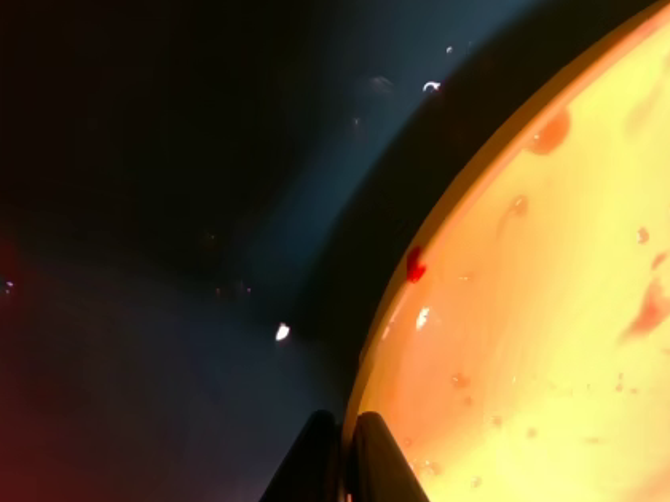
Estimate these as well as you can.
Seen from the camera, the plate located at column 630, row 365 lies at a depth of 110 mm.
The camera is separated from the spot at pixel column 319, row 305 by 103 mm.
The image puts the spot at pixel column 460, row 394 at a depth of 102 mm.
